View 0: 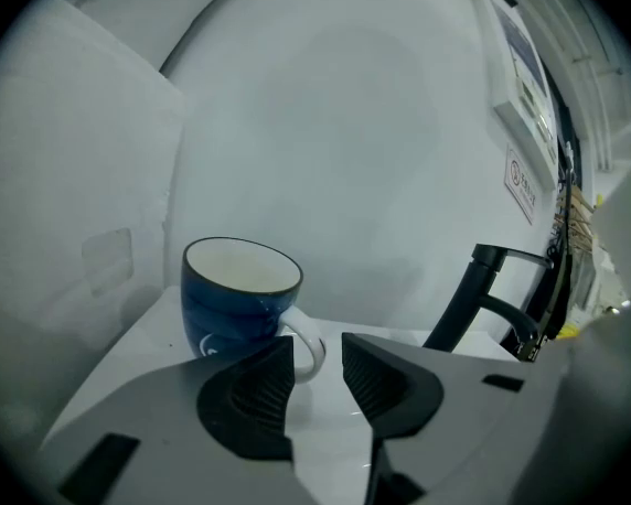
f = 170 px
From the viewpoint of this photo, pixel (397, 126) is 7.6 in away.
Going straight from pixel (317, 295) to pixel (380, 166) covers 8.2 in.
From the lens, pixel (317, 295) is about 9.5 in away.
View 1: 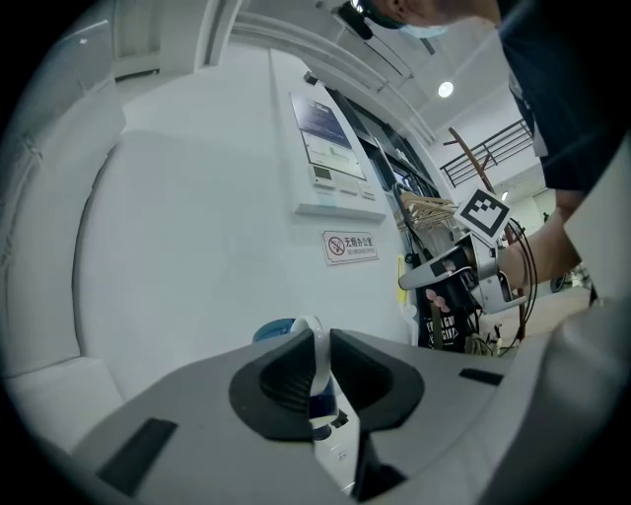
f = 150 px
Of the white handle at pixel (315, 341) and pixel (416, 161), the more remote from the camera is pixel (416, 161).
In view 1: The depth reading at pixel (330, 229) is 19.4 in.
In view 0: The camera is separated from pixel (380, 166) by 8.2 in.
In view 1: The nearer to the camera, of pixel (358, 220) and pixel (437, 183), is pixel (358, 220).
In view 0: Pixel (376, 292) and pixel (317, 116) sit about 10.6 in from each other.
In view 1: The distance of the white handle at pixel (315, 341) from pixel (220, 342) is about 10.9 in.
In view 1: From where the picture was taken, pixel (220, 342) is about 9.8 in away.
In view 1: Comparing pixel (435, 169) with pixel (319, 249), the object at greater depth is pixel (435, 169).
